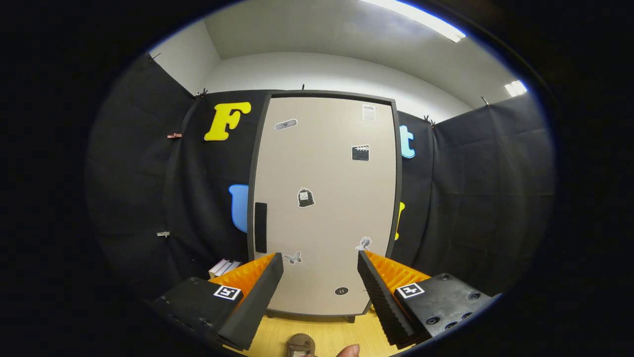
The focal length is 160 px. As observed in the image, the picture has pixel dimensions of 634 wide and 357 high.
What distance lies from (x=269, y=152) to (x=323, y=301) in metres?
0.519

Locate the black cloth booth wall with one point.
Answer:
(475, 198)

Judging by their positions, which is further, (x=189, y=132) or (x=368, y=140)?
(x=189, y=132)

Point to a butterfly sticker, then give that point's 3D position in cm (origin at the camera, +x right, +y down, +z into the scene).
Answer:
(293,258), at (-7.0, 21.2, 36.8)

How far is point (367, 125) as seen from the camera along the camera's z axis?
1.260 ft

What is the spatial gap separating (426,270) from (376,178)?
1153 mm

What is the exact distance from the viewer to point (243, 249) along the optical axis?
778mm

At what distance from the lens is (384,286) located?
0.083m

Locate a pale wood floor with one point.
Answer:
(327,332)

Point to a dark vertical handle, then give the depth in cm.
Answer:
(260,227), 35.8 cm

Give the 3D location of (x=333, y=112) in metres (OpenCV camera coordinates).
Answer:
(0.031, -0.219, 0.388)

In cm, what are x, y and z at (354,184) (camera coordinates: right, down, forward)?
(7.8, -0.1, 37.7)

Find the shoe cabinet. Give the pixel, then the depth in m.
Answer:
[324,198], 0.376 m

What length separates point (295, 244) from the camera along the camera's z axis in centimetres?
36.9

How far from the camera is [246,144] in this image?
0.822m

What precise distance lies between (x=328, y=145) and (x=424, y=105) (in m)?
1.528

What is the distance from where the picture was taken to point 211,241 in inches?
28.86

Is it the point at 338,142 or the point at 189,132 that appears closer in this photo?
the point at 338,142

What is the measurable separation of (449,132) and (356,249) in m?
1.244

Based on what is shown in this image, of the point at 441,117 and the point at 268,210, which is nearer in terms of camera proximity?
the point at 268,210

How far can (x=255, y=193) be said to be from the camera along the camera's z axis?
14.61 inches

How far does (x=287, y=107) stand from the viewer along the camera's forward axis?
1.278 ft
